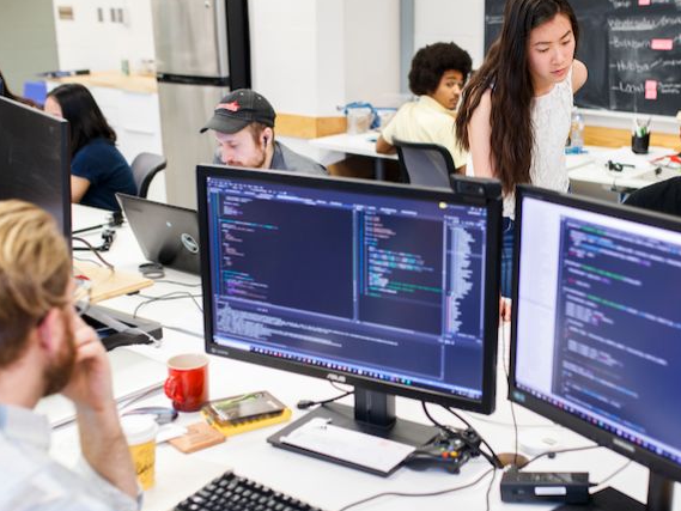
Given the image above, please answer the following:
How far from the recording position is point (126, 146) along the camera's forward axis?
22.2 ft

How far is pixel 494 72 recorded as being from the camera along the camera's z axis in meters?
2.95

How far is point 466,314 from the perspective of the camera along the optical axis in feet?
4.93

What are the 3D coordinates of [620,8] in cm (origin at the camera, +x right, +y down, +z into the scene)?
(143, -126, 476)

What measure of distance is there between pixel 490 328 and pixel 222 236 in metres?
0.52

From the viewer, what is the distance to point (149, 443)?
1534 millimetres

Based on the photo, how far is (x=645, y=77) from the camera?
15.6 ft

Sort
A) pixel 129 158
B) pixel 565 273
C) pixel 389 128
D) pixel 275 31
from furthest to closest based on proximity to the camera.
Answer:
pixel 129 158
pixel 275 31
pixel 389 128
pixel 565 273

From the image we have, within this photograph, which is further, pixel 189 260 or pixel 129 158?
pixel 129 158

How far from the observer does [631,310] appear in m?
1.24

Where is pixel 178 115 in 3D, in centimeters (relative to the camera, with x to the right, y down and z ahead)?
(-101, -87, 588)

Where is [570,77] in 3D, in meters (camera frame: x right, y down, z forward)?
(0.78, -0.61, 3.17)

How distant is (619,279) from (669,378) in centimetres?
15

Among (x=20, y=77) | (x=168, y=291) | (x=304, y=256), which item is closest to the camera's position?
(x=304, y=256)

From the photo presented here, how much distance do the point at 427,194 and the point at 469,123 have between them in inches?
63.1

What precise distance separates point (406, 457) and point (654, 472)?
456mm

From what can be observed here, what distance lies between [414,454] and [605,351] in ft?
1.43

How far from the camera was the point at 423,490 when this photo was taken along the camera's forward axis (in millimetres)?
1522

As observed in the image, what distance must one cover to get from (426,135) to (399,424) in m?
2.78

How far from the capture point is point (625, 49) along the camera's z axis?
15.7 ft

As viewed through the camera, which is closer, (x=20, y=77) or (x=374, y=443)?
(x=374, y=443)

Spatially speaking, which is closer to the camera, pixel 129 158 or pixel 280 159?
pixel 280 159

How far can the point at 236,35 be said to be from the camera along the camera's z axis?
18.1 feet
